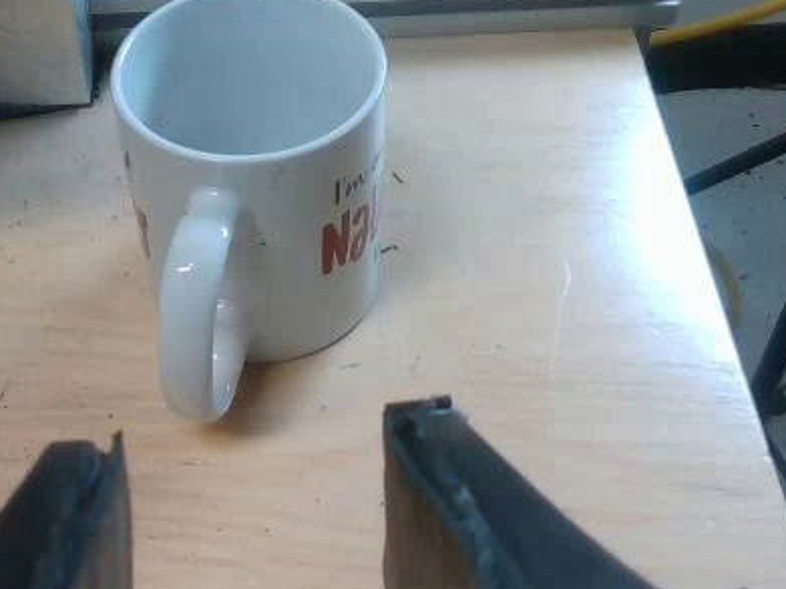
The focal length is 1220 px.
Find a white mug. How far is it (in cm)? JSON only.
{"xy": [252, 185], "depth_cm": 33.9}
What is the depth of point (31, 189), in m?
0.47
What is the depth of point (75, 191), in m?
0.46
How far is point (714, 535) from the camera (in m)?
0.35
